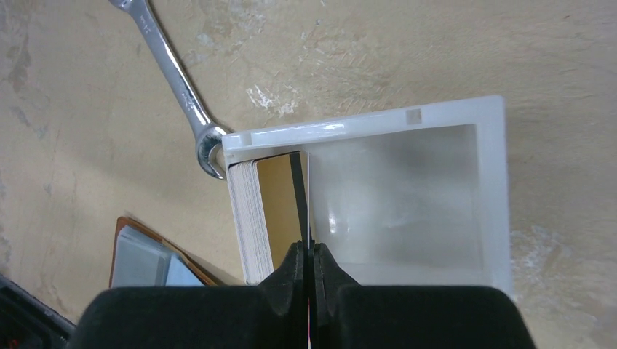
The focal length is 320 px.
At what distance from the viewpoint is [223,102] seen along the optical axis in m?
0.27

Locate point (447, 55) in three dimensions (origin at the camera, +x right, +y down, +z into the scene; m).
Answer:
(0.084, -0.079, 0.200)

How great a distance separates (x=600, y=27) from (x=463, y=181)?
4.23 inches

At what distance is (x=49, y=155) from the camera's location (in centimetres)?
37.5

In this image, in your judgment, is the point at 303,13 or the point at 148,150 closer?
the point at 303,13

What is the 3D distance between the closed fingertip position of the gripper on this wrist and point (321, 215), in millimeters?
95

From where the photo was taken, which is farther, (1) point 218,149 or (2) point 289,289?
(1) point 218,149

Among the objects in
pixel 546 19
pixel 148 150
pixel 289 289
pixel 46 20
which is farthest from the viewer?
pixel 46 20

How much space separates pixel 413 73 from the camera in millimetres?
209

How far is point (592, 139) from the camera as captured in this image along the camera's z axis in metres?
0.18

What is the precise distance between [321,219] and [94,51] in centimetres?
28.9

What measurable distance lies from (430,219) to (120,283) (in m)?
0.32

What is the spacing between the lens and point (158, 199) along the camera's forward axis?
0.32 metres

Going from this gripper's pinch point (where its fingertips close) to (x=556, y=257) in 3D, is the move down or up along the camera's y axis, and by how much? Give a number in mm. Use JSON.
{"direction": "down", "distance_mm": 23}

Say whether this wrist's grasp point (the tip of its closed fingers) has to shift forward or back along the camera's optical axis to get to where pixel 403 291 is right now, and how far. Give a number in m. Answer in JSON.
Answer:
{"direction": "back", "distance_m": 0.114}

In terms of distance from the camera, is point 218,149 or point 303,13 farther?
point 218,149

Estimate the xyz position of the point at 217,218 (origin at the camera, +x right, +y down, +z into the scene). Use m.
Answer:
(-0.090, 0.037, 0.294)

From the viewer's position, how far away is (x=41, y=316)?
44.9 centimetres

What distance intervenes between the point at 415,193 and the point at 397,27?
0.11 metres

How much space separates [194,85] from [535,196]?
274 mm

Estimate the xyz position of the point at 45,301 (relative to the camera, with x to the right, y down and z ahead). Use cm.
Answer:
(-38.0, 17.3, 44.1)

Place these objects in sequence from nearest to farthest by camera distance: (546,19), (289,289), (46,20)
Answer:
1. (289,289)
2. (546,19)
3. (46,20)

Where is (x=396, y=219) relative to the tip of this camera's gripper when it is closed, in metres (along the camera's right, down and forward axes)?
(0.060, 0.003, 0.076)

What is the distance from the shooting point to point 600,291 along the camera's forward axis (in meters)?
0.19

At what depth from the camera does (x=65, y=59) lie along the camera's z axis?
0.33 meters

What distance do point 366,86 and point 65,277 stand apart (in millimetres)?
454

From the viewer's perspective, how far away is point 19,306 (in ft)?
1.52
